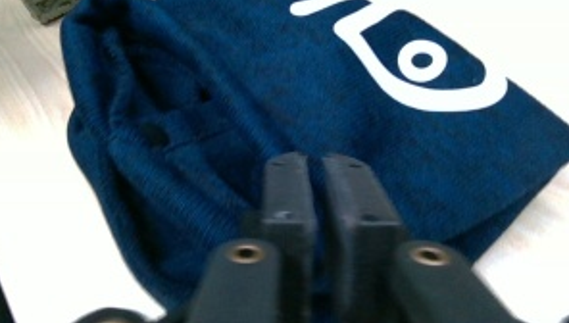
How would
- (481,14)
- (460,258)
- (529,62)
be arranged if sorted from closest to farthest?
(460,258) < (529,62) < (481,14)

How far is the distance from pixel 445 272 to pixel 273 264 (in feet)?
0.089

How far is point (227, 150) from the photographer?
0.164 m

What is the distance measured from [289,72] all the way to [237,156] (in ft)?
0.135

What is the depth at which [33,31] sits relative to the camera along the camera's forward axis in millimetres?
323

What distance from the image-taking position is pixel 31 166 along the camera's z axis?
0.763ft

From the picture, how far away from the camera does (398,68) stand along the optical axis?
177 mm

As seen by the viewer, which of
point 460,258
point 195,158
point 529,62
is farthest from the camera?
point 529,62

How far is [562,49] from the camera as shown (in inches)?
9.61

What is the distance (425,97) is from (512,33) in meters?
0.128

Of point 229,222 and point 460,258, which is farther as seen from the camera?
point 229,222

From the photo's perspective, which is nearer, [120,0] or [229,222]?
[229,222]

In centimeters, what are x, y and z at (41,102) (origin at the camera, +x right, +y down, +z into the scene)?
(-15.9, -3.8, 26.6)

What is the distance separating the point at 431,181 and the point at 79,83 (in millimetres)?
147

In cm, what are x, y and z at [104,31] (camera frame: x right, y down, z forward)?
(-8.4, -6.1, 19.1)

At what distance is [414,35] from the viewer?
0.185 meters

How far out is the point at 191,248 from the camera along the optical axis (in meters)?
0.160

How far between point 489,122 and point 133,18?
0.522ft

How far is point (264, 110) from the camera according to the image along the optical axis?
0.166 m

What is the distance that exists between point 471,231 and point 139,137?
13.1 cm

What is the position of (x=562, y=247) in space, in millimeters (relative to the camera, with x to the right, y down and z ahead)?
(114, 35, 175)

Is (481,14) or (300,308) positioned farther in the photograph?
(481,14)

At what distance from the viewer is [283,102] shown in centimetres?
16.7
